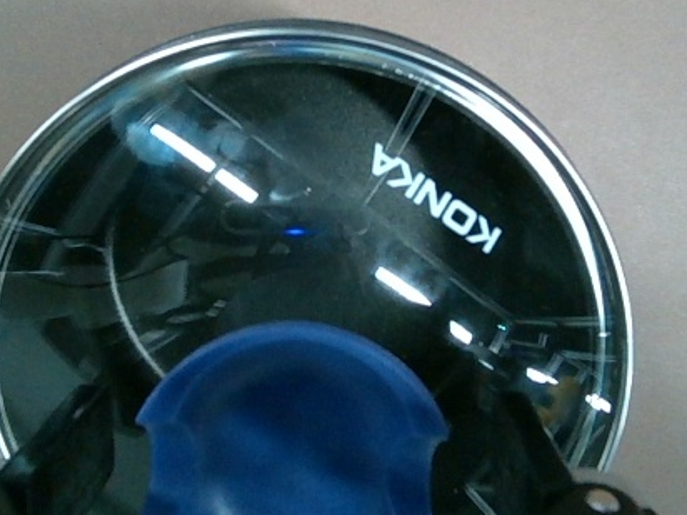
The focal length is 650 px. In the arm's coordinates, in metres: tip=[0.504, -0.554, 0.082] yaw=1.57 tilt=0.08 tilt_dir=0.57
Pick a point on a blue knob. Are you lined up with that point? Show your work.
Blue knob: at (289, 444)
Where the gripper would land: (303, 428)
Error right in the picture ≈ -0.002 m
Error up in the picture ≈ 0.016 m (measured parallel to the ground, though from here the point appears below the landing spot)
Picture right, in the arm's axes = (cos(yaw), sin(yaw)) = (cos(1.57), sin(1.57)) = (0.001, 1.000)
Picture up, in the arm's axes = (-sin(yaw), cos(yaw)) = (-1.000, 0.001)
Move = error right × picture right + error up × picture up = -0.002 × (0.001, 1.000) + 0.016 × (-1.000, 0.001) = (-0.016, -0.002) m
Target = tip + move = (0.504, -0.554) + (-0.016, -0.002) = (0.488, -0.556) m
Distance to move = √((-0.016)² + (-0.002)²) = 0.016 m
Lined up (within 0.02 m)? 0.016 < 0.02, so yes
